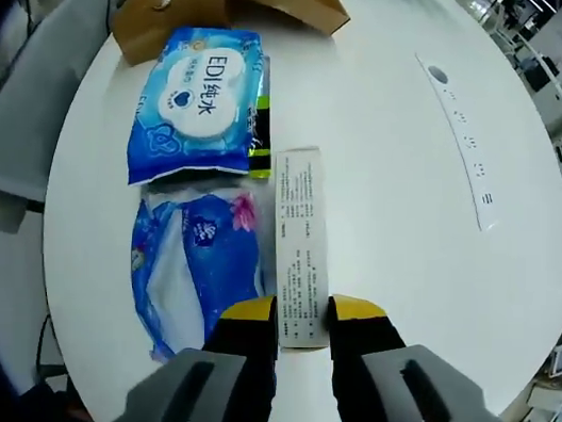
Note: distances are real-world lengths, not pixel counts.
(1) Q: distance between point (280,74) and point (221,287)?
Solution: 224 mm
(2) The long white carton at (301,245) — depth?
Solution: 118 mm
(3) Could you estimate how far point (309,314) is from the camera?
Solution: 105 mm
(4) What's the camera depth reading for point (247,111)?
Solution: 167 mm
